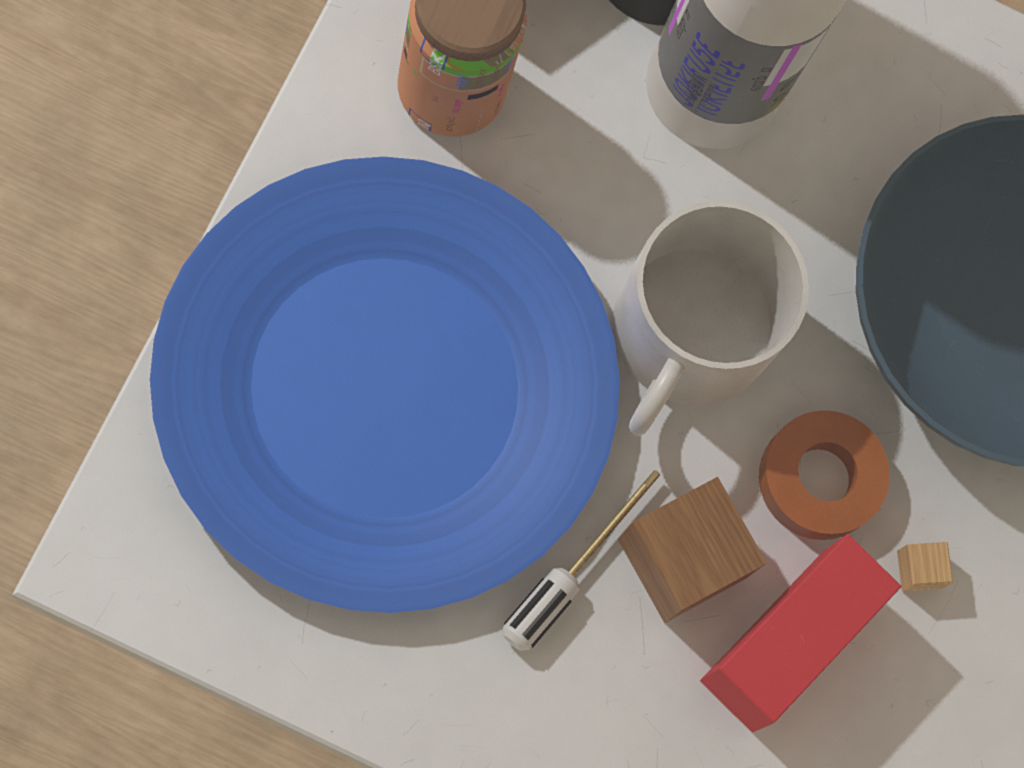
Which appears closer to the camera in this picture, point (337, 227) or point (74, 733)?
point (337, 227)

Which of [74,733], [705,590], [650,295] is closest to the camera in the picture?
[705,590]

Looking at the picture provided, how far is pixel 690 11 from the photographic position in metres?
1.147

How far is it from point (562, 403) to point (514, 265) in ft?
0.260

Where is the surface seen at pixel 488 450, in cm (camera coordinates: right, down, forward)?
(-1.2, 3.5, 120.6)

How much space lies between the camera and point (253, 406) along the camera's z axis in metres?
1.198

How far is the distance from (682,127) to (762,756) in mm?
341

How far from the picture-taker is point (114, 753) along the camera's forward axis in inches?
79.51

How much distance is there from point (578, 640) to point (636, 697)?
0.042 metres

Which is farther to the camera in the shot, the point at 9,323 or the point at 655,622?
the point at 9,323

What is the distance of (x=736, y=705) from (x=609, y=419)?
0.532ft

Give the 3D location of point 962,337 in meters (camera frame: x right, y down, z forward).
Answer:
(0.246, -0.025, 1.250)

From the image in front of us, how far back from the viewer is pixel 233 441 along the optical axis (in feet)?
3.895

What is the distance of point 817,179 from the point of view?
4.158ft

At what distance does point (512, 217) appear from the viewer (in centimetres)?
122.3

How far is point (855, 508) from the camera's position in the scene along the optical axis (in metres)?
1.205

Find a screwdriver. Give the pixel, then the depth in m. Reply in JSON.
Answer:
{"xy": [559, 587], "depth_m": 1.178}

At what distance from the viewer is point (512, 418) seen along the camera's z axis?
1212 millimetres
